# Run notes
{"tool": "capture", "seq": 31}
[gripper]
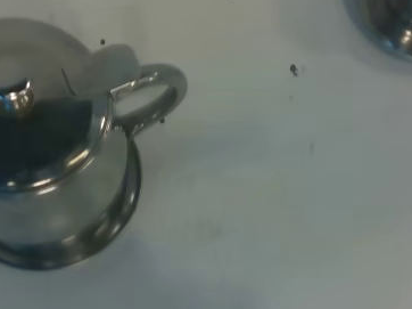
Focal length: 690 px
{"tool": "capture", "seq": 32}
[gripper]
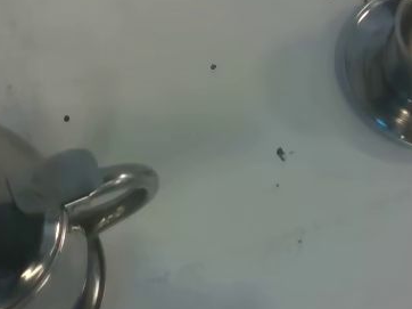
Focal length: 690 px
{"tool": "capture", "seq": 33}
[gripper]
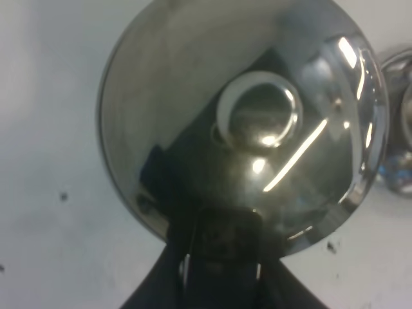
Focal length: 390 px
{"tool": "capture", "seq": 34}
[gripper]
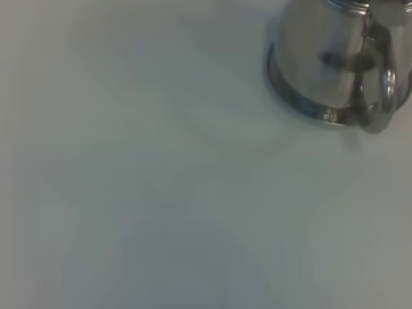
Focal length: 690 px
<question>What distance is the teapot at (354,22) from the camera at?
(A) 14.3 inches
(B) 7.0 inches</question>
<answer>A</answer>
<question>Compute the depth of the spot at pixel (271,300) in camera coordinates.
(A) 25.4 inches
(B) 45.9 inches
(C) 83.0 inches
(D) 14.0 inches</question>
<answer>D</answer>
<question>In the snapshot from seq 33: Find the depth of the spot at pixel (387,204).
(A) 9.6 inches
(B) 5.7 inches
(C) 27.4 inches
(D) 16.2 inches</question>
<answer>A</answer>
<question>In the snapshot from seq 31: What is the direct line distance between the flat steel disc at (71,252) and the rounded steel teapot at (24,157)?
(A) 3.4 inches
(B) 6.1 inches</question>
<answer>A</answer>
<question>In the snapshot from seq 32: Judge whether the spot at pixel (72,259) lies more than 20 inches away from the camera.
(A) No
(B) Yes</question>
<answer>A</answer>
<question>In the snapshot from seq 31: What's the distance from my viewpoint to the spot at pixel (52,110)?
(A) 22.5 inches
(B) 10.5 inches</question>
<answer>B</answer>
